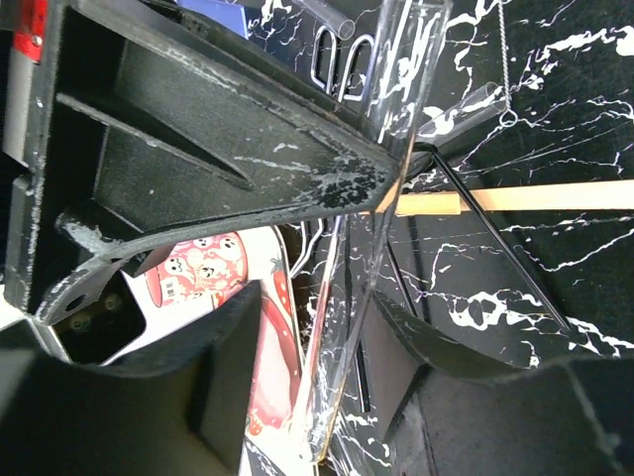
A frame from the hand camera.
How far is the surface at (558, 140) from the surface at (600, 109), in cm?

Estimated: 2.2 cm.

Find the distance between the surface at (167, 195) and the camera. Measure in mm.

105 mm from the camera.

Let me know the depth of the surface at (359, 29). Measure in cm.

The depth is 29.3 cm.

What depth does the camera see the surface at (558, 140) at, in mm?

The surface at (558, 140) sits about 197 mm away.

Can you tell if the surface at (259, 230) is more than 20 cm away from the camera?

yep

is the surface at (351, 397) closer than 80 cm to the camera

yep

